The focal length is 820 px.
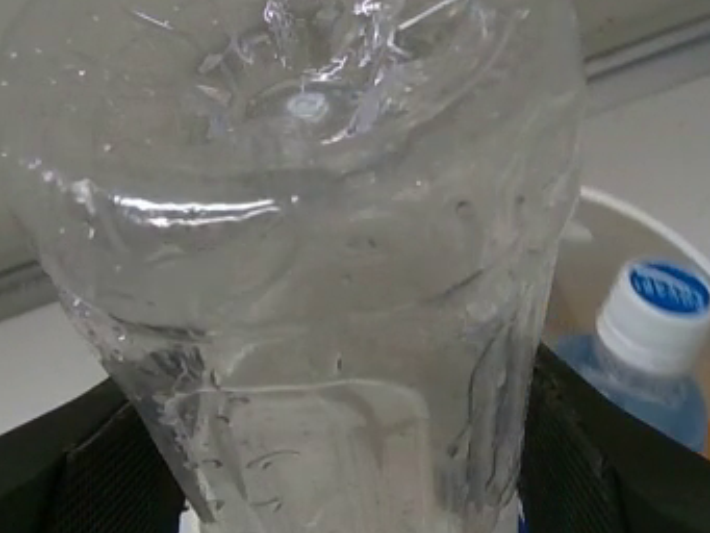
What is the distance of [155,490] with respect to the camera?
0.12 metres

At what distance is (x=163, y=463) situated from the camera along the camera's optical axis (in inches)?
5.10

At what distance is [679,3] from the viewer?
0.51 metres

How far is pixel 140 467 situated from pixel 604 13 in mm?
478

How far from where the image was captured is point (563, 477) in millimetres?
105

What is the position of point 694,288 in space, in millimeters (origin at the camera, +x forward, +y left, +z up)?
(236, -100, -6)

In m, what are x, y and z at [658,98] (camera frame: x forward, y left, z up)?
(0.515, -0.196, 0.108)

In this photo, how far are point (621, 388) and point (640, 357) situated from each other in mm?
13

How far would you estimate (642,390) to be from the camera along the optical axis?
0.793 feet

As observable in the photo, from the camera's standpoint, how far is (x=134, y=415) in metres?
0.12

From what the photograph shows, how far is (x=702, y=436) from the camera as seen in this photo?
24.8cm

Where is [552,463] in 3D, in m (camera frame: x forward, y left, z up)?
(0.113, -0.028, -0.027)

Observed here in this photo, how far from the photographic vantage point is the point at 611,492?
82 mm

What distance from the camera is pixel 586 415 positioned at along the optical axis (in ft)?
0.34
